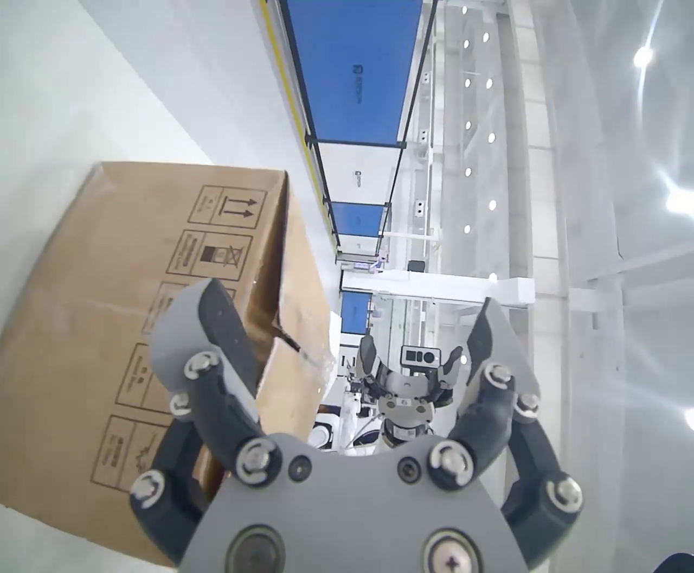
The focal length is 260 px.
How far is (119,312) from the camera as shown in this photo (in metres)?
0.160

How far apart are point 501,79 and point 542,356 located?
5967 millimetres

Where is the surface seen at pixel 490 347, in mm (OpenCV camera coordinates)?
(50, 22, 94)

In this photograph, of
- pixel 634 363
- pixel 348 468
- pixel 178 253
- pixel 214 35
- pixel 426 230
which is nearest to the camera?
pixel 348 468

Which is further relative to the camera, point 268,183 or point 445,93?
point 445,93

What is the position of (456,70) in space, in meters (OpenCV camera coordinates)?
(2.721, -5.792, 6.638)

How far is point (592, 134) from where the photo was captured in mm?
3823

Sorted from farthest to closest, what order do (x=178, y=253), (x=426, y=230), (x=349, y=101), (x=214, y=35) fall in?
(x=426, y=230)
(x=349, y=101)
(x=214, y=35)
(x=178, y=253)

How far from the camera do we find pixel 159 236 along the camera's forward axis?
6.81 inches

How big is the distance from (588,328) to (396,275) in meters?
3.654

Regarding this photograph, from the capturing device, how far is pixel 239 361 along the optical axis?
94 millimetres

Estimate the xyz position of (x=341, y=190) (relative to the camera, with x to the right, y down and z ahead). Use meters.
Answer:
(-0.183, -1.464, 3.953)

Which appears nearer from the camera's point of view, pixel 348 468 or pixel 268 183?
pixel 348 468

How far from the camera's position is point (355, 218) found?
4.787 metres

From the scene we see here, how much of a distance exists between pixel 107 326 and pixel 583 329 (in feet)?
18.281

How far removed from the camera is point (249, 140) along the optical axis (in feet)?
5.592

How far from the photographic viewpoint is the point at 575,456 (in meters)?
3.836

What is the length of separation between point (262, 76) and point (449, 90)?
692.6 cm

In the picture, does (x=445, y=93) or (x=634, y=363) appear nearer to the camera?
(x=634, y=363)

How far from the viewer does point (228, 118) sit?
1.435m

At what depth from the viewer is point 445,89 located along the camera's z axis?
21.813ft

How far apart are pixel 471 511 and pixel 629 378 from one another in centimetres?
505.9

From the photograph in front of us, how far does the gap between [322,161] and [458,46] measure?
670.4 centimetres
